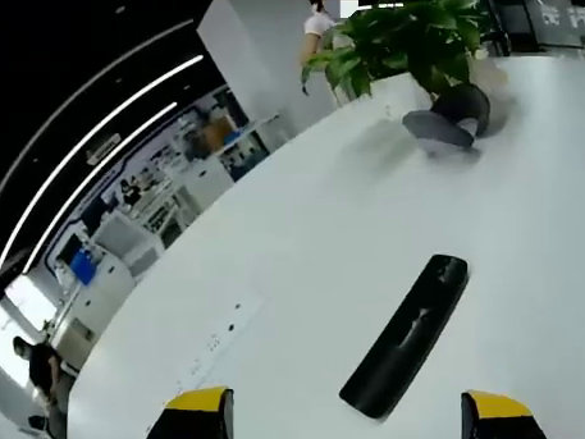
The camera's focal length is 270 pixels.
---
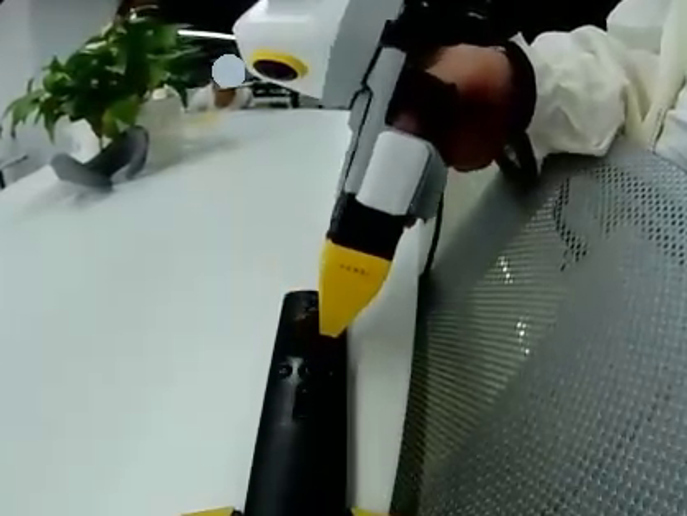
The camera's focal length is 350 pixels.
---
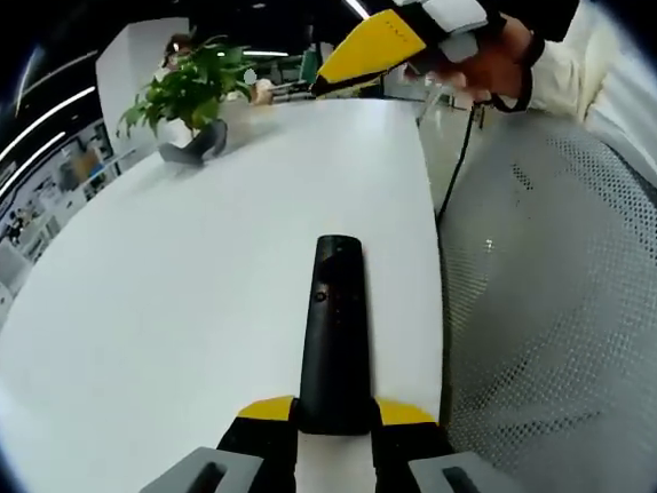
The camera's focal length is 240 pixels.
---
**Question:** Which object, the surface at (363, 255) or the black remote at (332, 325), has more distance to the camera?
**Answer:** the surface at (363, 255)

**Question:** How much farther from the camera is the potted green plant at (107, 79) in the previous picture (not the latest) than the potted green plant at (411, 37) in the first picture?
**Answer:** 0.084 metres

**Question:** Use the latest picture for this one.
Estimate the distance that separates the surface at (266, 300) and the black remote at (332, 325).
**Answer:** roughly 0.066 metres

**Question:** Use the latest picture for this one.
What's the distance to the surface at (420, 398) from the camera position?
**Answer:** roughly 0.108 metres

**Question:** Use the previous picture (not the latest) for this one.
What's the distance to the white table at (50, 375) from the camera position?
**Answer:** roughly 0.144 metres

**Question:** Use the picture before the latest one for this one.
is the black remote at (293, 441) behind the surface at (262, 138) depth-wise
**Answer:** no

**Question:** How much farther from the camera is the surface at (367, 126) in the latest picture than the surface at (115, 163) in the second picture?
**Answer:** 0.095 metres

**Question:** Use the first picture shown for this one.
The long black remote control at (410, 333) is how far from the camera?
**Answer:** roughly 0.175 metres

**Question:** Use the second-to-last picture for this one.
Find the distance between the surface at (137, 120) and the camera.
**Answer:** roughly 0.486 metres

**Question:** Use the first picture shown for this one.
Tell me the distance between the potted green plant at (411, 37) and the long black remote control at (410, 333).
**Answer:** roughly 0.429 metres

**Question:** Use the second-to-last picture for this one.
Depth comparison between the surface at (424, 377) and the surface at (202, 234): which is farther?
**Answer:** the surface at (202, 234)

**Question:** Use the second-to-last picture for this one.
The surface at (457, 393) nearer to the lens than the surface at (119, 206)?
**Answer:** yes

